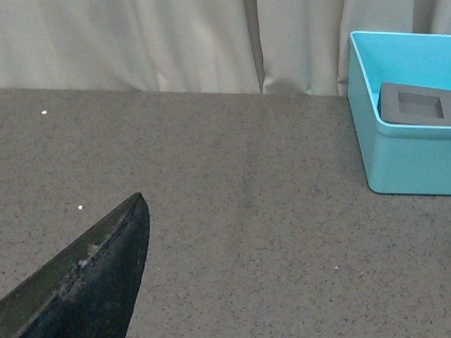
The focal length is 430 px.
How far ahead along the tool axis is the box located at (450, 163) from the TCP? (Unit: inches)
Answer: 11.4 in.
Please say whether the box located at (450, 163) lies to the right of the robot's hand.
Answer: Yep.
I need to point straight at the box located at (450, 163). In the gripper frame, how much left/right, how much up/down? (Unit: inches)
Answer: Right 6.7 in, then down 7.6 in.
